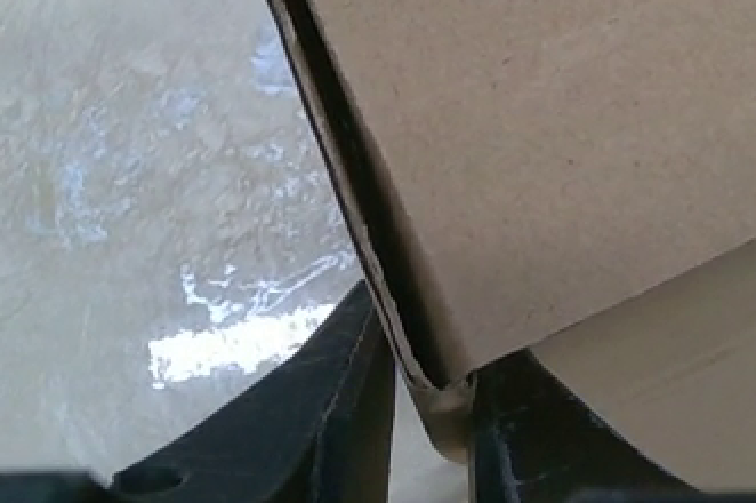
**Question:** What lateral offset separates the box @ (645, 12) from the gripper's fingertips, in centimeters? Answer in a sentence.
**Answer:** The side offset from the fingertips to the box @ (645, 12) works out to 2.5 cm right.

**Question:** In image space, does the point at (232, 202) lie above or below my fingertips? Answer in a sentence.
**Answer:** The point at (232, 202) appears above the fingertips in the photo.

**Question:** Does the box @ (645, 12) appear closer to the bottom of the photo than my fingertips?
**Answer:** No.

